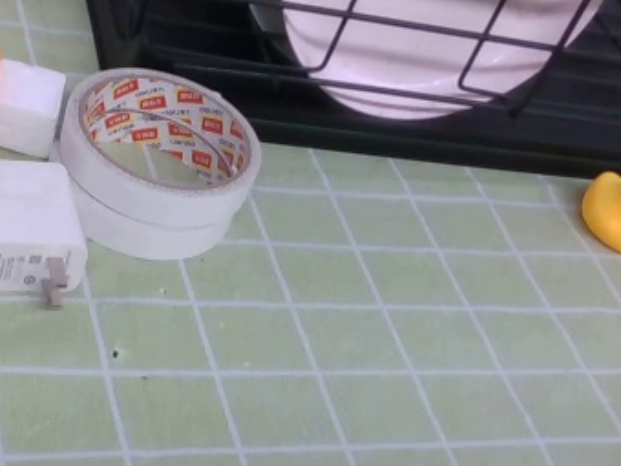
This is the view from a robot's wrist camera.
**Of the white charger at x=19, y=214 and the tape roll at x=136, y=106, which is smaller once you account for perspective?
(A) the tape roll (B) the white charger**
B

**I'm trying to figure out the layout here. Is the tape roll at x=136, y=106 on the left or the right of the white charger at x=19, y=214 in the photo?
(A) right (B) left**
A

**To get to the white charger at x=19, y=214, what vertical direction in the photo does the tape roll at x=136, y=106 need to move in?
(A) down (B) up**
A

